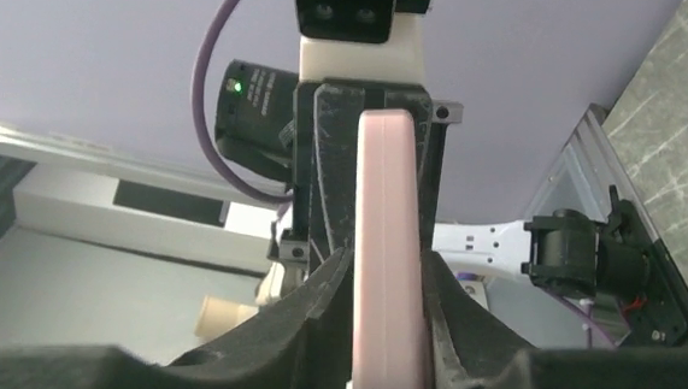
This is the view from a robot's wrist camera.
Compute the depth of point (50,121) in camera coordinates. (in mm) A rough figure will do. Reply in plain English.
Estimated at 862 millimeters.

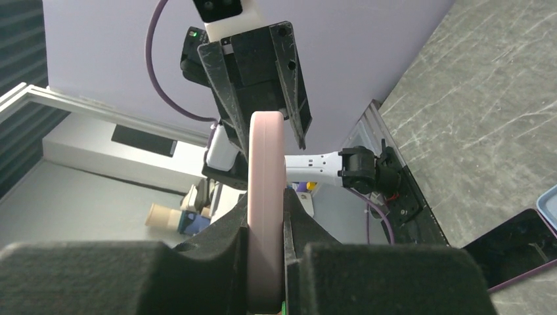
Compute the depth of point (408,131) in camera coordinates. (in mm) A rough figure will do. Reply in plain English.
Estimated at 666 millimeters.

